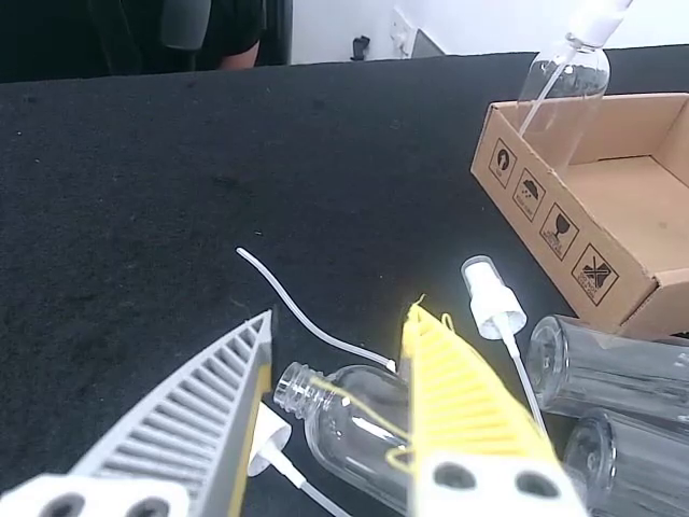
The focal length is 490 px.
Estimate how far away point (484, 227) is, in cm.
31.8
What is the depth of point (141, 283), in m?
0.265
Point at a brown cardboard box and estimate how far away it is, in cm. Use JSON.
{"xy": [604, 226], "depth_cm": 24.5}
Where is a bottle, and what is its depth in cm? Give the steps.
Position in the image: (567, 78)
Endpoints: (535, 58), (605, 91)
Size in pixels = √((605 - 535)² + (91 - 58)²) = 77 px
Real size ≈ 4.6 cm
Distance = focal length · real size / size in pixels = 490 · 4.6 / 77 = 29.3 cm
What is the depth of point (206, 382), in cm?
9.3
